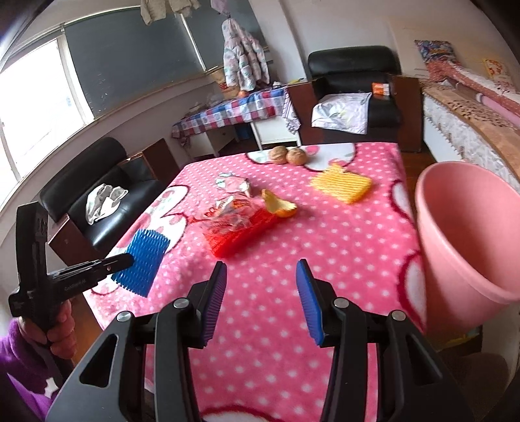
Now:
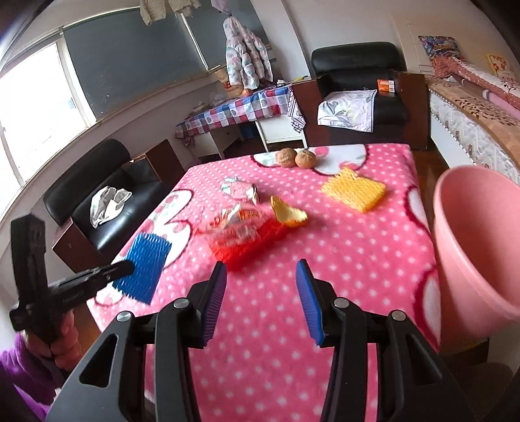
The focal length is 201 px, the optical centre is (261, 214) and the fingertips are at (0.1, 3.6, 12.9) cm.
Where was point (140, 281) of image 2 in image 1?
[139, 274]
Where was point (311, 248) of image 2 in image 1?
[299, 236]
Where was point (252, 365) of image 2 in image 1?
[251, 357]
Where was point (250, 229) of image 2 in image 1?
[242, 218]
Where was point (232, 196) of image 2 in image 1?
[226, 190]
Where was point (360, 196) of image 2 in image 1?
[347, 190]
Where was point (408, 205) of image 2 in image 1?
[392, 197]
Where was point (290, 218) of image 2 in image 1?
[280, 208]
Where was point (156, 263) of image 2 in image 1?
[155, 258]
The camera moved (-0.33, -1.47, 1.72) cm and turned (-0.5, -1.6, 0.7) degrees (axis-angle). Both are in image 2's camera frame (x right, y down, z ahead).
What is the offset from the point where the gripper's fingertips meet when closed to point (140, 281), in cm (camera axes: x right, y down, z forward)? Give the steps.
Match in image 1: (139, 274)
Lens distortion: too large to triangulate
Depth: about 19.6 cm
Right of the camera: about -14.2 cm
Down from the camera: about 8.0 cm
Offset = (right, down, depth) - fingertips = (-14.2, 8.0, 19.6) - (0.1, 3.6, 12.9) = (-14.3, 4.4, 6.7) cm
Between the fingers? no
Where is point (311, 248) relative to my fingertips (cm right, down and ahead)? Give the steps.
Match in image 1: (299, 236)
Lens distortion: too large to triangulate
Depth: about 21.7 cm
Right of the camera: about 5.6 cm
Down from the camera: about 3.9 cm
Offset = (right, down, depth) - fingertips = (5.6, 3.9, 21.7) - (0.1, 3.6, 12.9) = (5.5, 0.3, 8.8) cm
Between the fingers? no
